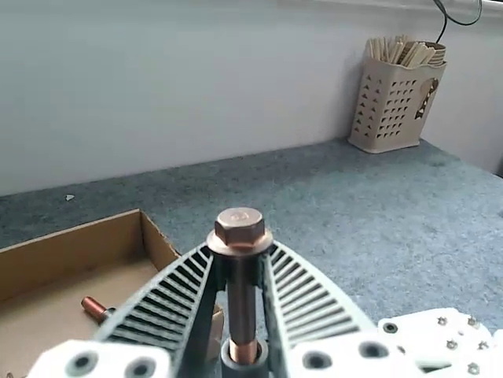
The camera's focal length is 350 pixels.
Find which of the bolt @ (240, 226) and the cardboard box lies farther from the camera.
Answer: the cardboard box
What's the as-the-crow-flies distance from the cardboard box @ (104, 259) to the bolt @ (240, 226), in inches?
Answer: 11 inches
